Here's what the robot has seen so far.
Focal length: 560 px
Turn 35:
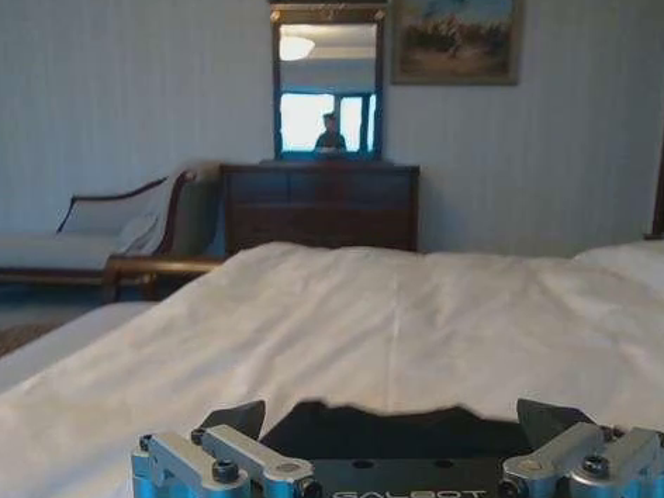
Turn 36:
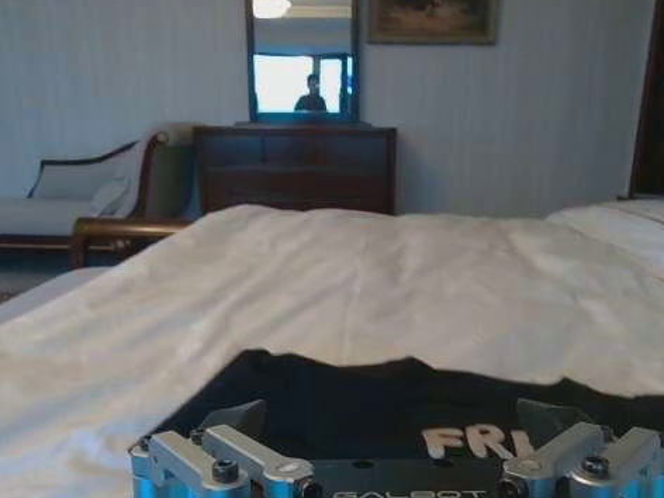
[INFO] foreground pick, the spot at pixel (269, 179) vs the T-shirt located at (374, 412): the T-shirt located at (374, 412)
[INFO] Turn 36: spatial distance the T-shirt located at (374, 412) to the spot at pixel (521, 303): 0.48 m
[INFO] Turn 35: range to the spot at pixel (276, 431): 0.47 m
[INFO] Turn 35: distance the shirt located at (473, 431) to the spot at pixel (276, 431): 0.23 m
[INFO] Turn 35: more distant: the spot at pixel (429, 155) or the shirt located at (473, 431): the spot at pixel (429, 155)
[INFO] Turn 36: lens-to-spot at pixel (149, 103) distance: 3.75 m
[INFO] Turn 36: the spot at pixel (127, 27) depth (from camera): 3.66 m
